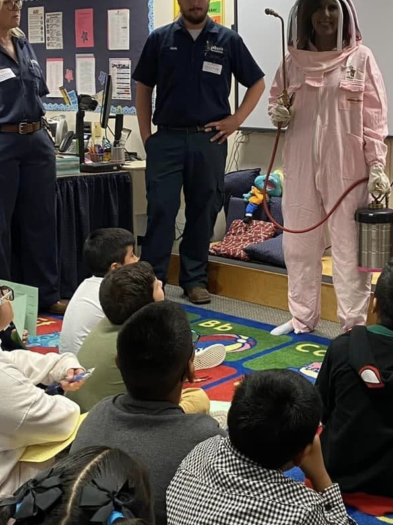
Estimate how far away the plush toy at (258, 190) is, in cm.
512.5
